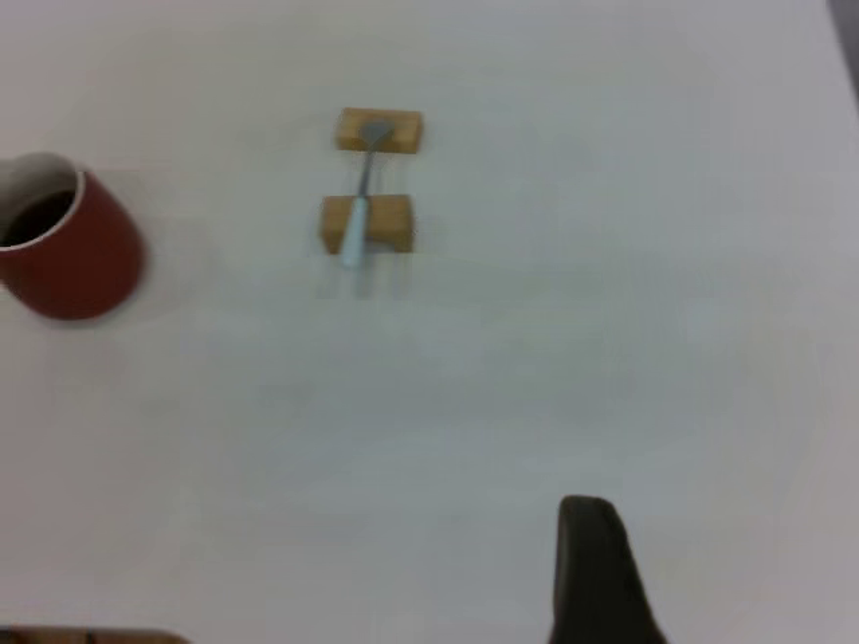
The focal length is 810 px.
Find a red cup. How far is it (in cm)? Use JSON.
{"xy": [70, 242], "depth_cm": 51.8}
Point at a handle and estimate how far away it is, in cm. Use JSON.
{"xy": [353, 240], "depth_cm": 54.9}
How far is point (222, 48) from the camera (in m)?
0.707
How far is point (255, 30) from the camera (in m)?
0.716
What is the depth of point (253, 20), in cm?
72.1
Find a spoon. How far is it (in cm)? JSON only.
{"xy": [377, 130], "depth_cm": 62.6}
